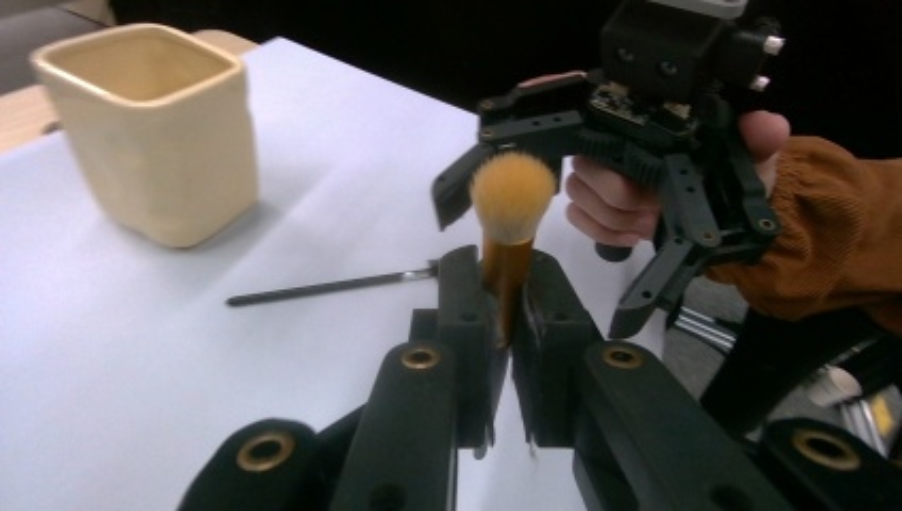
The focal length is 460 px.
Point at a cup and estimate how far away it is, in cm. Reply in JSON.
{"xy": [145, 86], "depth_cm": 30.1}
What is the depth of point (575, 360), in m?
0.07
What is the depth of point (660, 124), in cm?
20.2
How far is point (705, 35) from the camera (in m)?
0.18
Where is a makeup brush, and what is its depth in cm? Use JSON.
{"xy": [511, 186], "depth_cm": 7.2}
